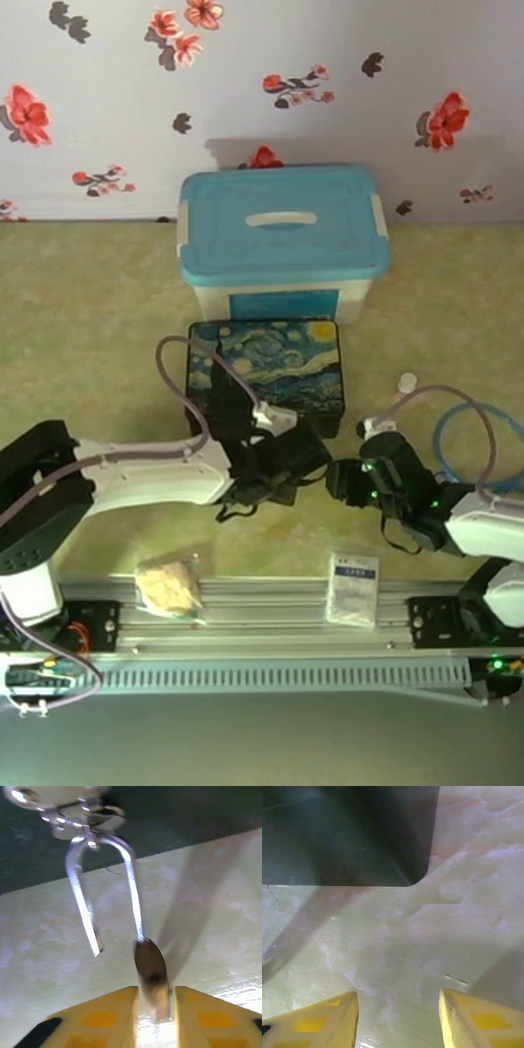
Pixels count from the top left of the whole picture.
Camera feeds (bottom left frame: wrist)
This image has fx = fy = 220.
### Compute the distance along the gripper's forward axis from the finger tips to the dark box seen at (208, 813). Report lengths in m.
0.033 metres

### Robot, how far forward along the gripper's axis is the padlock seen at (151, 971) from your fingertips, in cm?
0.6 centimetres

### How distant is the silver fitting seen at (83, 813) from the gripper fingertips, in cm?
7.2 centimetres

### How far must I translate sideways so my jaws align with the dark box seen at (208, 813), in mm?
right 22 millimetres

